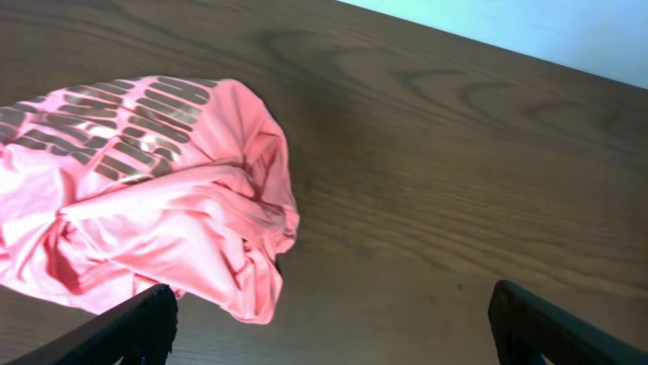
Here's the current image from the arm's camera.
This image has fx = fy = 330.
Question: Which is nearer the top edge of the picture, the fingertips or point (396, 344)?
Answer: the fingertips

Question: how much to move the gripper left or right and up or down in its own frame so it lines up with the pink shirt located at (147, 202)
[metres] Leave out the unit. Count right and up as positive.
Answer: (-0.166, -0.078)

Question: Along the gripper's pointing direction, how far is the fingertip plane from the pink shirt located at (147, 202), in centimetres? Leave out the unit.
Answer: 19.4

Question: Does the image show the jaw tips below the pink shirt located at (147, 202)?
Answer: yes

